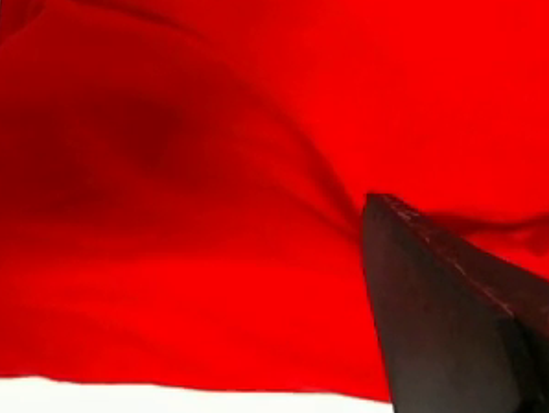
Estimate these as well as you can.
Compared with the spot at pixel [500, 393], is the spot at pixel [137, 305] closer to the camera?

No

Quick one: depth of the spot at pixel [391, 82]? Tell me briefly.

The distance between the lens and the spot at pixel [391, 82] is 22.1 centimetres.

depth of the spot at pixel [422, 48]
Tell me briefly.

The camera is separated from the spot at pixel [422, 48] by 21.7 centimetres.

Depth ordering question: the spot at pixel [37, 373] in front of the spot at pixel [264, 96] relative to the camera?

No

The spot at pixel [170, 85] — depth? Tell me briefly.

Seen from the camera, the spot at pixel [170, 85] lies at a depth of 19.4 centimetres.

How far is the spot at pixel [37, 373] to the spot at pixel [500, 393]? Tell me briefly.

The distance from the spot at pixel [37, 373] to the spot at pixel [500, 393] is 19.5 centimetres.

